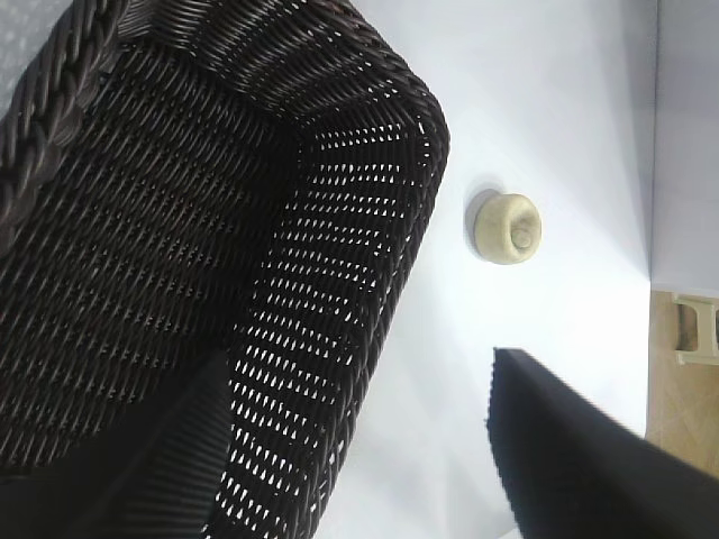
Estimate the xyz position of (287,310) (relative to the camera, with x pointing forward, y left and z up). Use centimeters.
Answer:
(34.4, 4.7, -3.4)

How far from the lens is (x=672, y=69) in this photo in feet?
2.417

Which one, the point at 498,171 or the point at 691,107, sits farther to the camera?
the point at 691,107

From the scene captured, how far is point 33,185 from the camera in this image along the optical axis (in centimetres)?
19.8

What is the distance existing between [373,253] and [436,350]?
0.204 metres

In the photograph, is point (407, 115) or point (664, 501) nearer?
point (664, 501)

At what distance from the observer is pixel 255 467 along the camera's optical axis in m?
0.304

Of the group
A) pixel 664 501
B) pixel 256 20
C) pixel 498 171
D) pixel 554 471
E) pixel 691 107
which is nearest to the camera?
pixel 664 501

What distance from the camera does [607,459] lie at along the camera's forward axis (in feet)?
0.266

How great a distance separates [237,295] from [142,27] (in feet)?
0.521

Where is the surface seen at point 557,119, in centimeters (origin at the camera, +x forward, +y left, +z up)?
(58.8, -19.2, 13.6)

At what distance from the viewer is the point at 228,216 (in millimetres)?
350

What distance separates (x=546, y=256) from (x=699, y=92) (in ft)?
1.080

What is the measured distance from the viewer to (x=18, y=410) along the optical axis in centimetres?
28.9

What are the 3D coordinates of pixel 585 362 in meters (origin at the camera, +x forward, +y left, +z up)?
(0.669, -0.251, -0.124)

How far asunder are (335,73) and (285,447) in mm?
205

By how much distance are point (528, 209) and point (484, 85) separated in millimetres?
117

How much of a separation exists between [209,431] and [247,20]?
25.6 centimetres

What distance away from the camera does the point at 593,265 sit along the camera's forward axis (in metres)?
0.661

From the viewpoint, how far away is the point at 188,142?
0.336m

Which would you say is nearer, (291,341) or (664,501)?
(664,501)

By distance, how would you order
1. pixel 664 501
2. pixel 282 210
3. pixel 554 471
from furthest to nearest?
pixel 282 210, pixel 554 471, pixel 664 501

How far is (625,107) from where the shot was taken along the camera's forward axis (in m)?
0.672
